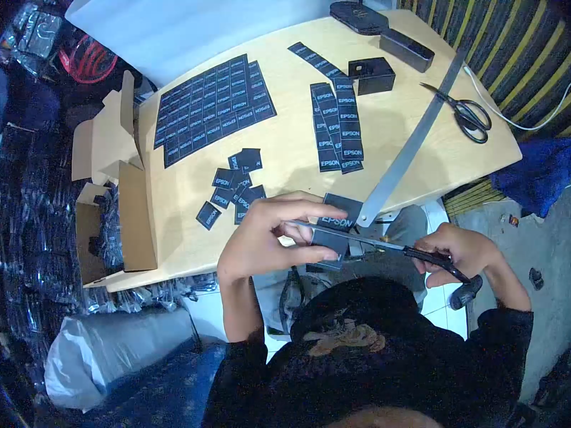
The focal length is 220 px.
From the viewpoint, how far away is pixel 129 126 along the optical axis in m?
0.459

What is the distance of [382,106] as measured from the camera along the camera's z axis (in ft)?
1.211

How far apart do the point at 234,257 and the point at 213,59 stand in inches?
23.51

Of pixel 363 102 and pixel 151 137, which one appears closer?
pixel 363 102

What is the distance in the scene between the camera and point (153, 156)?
1.611ft

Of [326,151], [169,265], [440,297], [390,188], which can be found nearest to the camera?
[390,188]

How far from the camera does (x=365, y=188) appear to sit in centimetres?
35.4

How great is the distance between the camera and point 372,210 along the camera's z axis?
349 mm

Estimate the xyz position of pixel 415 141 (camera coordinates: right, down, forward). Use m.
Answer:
(0.245, -0.137, 0.343)

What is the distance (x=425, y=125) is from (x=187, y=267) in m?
0.565

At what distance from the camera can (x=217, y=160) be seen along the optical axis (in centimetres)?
43.4

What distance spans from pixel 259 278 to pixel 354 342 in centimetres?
41.4

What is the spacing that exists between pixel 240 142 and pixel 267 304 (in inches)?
17.01

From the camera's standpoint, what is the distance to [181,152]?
1.519ft

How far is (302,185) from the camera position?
38.4cm

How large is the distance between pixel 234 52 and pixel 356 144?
0.446 m

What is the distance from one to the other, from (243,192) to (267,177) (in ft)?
0.174

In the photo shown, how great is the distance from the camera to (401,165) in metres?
0.345

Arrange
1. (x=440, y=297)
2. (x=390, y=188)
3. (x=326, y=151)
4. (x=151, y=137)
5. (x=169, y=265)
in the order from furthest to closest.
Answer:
(x=440, y=297) > (x=151, y=137) > (x=169, y=265) > (x=326, y=151) > (x=390, y=188)

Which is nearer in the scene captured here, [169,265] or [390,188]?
[390,188]

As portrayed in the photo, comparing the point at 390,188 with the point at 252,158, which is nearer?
the point at 390,188

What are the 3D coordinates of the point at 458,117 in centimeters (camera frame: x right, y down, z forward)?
(35.9, -20.3, 31.7)

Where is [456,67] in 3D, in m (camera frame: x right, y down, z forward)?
(0.437, -0.379, 0.334)
